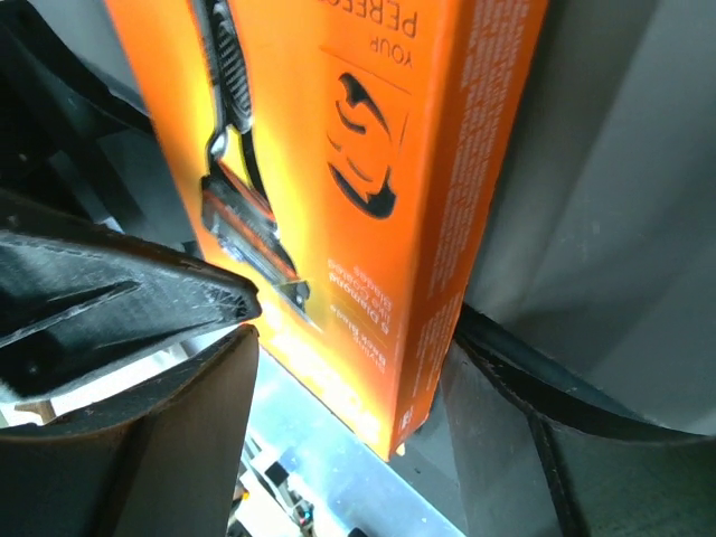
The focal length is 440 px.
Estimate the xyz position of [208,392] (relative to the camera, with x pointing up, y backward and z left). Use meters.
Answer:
(-0.026, -0.096, 0.033)

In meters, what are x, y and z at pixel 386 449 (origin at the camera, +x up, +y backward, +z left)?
(-0.057, -0.142, -0.009)

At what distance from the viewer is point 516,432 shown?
7.8cm

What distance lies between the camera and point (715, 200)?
6.3 centimetres

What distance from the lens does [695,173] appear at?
0.06 meters

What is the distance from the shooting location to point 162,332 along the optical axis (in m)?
0.14

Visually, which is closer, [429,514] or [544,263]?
[544,263]

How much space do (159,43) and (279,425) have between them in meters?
0.39

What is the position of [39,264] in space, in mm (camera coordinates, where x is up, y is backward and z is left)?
(2, -121, 89)

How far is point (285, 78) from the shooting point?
7.3 cm

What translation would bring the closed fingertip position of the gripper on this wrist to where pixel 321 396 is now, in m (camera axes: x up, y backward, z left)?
(-0.025, -0.011, 0.010)

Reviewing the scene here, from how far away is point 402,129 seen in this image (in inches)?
2.40

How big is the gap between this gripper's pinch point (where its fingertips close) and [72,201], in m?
0.13

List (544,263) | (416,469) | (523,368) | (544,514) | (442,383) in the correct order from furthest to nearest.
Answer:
(416,469), (442,383), (523,368), (544,263), (544,514)

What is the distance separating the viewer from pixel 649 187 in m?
0.07

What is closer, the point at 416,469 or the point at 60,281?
the point at 60,281

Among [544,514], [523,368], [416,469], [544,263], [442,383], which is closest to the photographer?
[544,514]

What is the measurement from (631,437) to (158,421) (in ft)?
0.23

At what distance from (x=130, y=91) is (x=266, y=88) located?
15.9cm

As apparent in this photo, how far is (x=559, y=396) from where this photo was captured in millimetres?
86

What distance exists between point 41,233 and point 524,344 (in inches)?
5.07

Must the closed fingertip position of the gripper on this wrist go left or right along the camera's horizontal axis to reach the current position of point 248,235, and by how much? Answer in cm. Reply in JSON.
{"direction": "left", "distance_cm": 2.7}

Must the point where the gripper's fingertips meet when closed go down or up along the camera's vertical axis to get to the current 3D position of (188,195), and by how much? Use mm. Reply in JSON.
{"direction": "up", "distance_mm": 46}

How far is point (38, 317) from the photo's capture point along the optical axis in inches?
5.05

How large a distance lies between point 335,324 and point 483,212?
50 millimetres

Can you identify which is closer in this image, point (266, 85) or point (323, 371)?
point (266, 85)

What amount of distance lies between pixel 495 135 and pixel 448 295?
37mm
